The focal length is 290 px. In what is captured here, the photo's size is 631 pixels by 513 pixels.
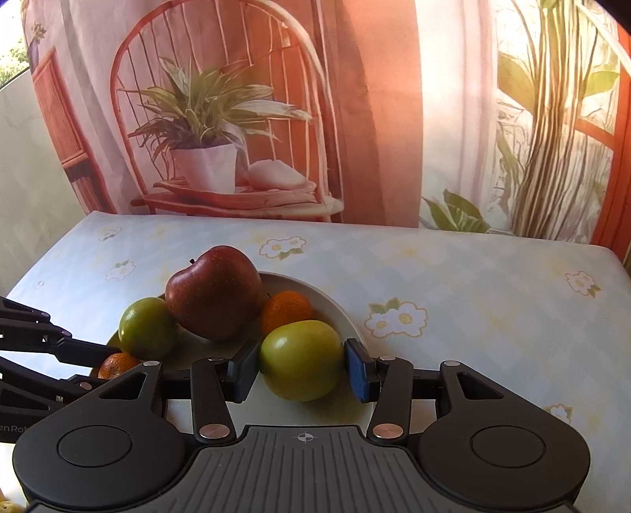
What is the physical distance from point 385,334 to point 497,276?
4.71 inches

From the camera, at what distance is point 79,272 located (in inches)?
12.77

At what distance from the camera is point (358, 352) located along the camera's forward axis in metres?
0.116

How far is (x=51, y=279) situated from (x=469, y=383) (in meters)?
0.503

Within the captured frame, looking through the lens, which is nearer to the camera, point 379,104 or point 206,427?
point 206,427

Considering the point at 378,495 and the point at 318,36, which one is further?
the point at 318,36

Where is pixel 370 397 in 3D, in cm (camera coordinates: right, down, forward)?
(2.3, 4.2, 9.4)

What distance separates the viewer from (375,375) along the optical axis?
0.097 metres

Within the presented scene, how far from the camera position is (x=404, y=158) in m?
0.339

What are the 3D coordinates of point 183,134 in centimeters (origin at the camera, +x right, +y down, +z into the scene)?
(-19.1, -22.7, 40.4)

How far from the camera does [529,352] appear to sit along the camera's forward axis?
156 millimetres

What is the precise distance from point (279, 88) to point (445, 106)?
202mm

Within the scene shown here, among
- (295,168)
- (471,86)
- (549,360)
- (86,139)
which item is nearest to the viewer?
(549,360)

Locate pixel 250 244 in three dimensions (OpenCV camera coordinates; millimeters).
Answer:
(-55, -33, 302)

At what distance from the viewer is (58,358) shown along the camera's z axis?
0.141 meters

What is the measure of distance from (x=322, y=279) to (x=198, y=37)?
0.356m

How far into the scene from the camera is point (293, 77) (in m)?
0.299

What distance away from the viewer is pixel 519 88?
0.213 meters

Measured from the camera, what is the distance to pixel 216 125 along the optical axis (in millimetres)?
374

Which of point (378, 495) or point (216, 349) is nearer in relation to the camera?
point (378, 495)

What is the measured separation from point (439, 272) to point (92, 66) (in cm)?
64.3

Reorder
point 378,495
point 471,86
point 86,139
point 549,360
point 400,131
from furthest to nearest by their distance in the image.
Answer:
1. point 86,139
2. point 400,131
3. point 471,86
4. point 549,360
5. point 378,495

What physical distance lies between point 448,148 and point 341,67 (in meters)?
0.162
